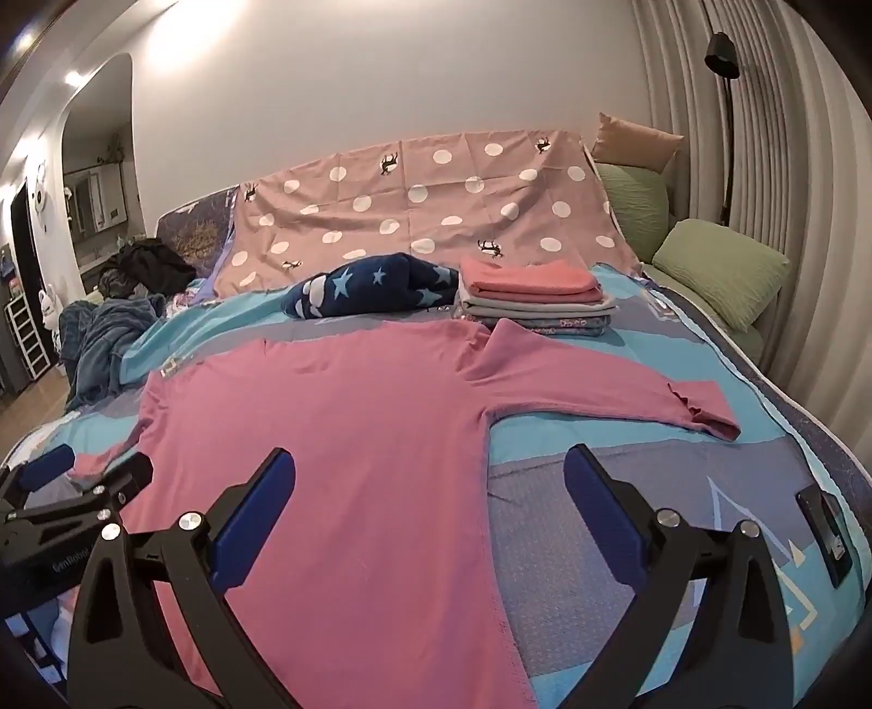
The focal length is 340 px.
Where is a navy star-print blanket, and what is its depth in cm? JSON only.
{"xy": [376, 292], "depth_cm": 51.6}
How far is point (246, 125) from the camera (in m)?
1.083
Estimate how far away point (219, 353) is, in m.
0.501
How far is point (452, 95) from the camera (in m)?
1.056
